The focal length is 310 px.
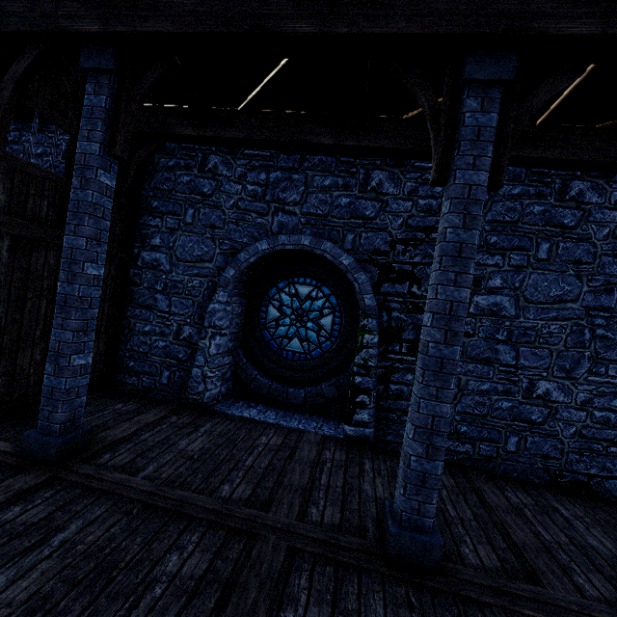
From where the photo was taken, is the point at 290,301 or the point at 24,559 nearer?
the point at 24,559

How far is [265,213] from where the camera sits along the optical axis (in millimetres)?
6469

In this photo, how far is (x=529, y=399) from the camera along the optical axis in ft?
18.4

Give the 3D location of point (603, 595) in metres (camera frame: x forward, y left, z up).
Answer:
(3.27, -3.13, -3.04)

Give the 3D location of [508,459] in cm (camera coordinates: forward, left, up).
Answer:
(566, -367, -277)

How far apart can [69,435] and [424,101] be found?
6.01 meters

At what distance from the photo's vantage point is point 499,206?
5738mm

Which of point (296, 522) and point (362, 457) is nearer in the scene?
point (296, 522)

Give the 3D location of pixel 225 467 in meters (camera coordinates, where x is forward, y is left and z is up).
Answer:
(4.55, 1.23, -2.34)

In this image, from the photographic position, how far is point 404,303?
5.99 m

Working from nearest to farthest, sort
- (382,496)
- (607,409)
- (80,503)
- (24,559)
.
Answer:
(24,559)
(80,503)
(382,496)
(607,409)

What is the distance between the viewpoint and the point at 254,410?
6910 millimetres

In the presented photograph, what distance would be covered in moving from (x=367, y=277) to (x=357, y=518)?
3951mm

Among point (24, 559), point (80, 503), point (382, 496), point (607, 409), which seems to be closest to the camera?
point (24, 559)

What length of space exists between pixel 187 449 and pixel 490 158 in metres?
5.62

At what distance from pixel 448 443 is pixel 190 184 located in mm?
7487

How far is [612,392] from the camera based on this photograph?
5402 mm

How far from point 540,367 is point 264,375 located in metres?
5.64

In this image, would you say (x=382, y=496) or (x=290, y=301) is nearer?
(x=382, y=496)

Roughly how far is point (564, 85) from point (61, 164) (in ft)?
31.2

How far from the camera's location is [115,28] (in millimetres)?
3680

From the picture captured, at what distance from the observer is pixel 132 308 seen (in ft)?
22.8

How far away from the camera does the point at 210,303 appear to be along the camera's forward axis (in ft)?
21.2
